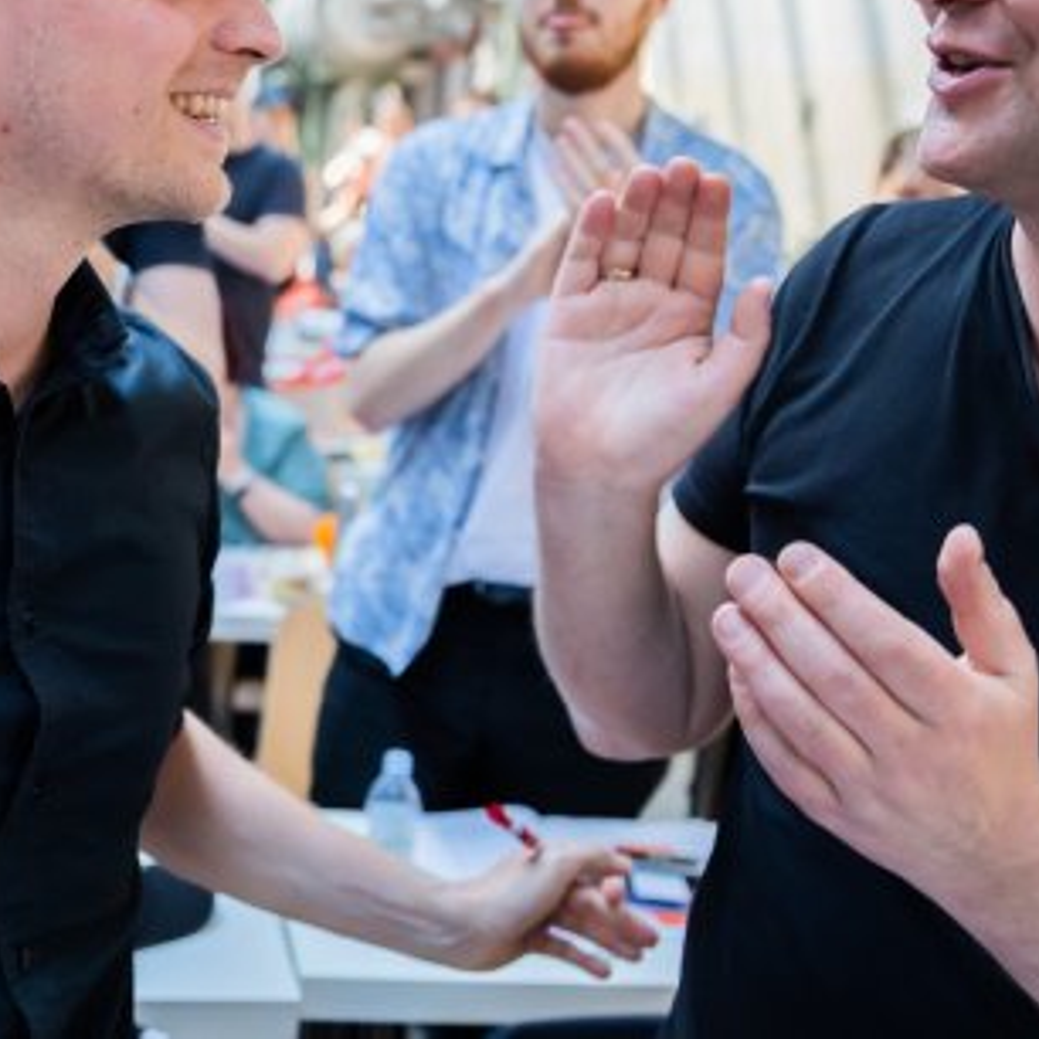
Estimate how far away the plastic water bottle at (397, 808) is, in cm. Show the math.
Opposite edges: (407, 750), (383, 848)
Real size ≈ 13.9 cm
Size in pixels = √((407 - 383)² + (848 - 750)²) = 101 px
Focal length ≈ 1760 px
Distance from the camera = focal length · real size / size in pixels = 1760 · 13.9 / 101 = 242.2 cm
